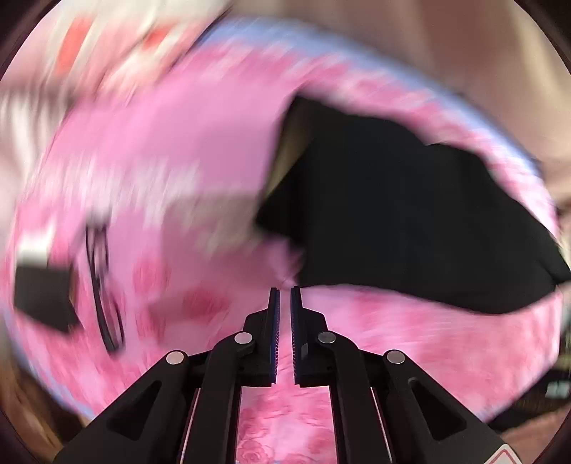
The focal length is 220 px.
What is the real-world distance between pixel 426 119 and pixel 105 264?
48.2cm

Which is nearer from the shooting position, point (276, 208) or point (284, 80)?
point (276, 208)

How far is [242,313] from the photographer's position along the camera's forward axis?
0.526 feet

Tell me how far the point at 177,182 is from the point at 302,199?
0.117 meters

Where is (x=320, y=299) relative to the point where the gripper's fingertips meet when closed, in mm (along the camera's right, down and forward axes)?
(28, 14, 42)

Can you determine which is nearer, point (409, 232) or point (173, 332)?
point (173, 332)

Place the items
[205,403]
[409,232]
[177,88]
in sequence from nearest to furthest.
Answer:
[205,403], [409,232], [177,88]

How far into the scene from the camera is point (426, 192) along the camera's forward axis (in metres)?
0.201

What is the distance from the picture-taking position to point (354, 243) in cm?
17.8

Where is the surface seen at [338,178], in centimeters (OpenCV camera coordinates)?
(4.4, -5.2, 18.0)

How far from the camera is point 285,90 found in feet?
0.790

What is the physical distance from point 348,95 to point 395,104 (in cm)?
8.8

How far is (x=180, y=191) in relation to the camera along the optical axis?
182 mm

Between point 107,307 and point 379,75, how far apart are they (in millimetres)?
517

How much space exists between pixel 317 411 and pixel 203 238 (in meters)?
0.175

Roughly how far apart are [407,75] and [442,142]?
20.0 centimetres

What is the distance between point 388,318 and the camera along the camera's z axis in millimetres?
175

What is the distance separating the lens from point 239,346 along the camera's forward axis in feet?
0.224

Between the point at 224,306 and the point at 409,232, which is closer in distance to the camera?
the point at 224,306

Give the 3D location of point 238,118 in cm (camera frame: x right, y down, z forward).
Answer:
(-5.3, -13.4, 21.5)

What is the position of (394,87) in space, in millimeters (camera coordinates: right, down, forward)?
(193, -272, 292)

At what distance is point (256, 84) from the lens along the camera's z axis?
23.8cm

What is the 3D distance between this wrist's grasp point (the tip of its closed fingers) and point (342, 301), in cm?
6.6

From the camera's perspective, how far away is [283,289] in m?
0.171

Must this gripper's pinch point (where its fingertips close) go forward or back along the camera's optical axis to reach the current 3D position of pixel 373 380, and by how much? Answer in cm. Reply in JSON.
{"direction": "back", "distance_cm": 7.3}

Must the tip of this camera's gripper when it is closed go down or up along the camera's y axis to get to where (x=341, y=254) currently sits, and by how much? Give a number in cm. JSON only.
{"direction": "up", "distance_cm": 2.3}

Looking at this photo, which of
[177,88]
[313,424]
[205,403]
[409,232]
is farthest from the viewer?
[177,88]
